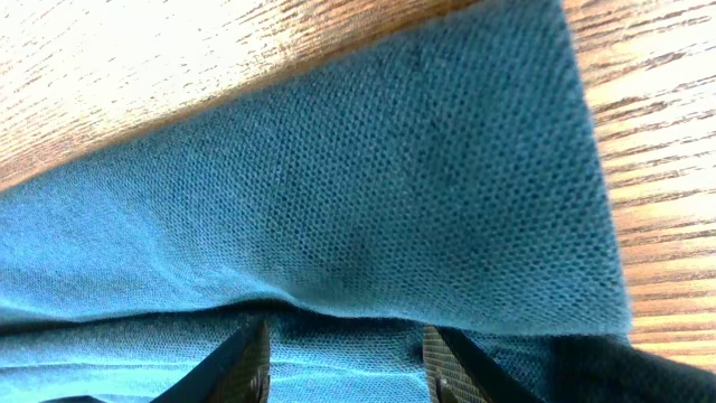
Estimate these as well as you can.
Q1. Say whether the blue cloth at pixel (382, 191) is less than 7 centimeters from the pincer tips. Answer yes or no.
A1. Yes.

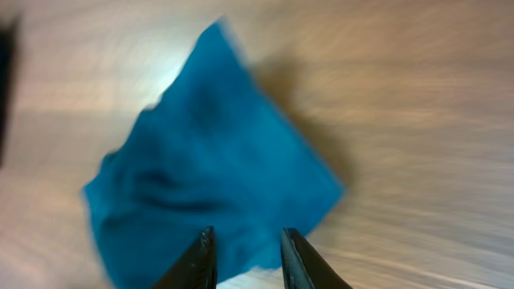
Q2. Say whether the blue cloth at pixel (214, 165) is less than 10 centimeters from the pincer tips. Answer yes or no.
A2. No.

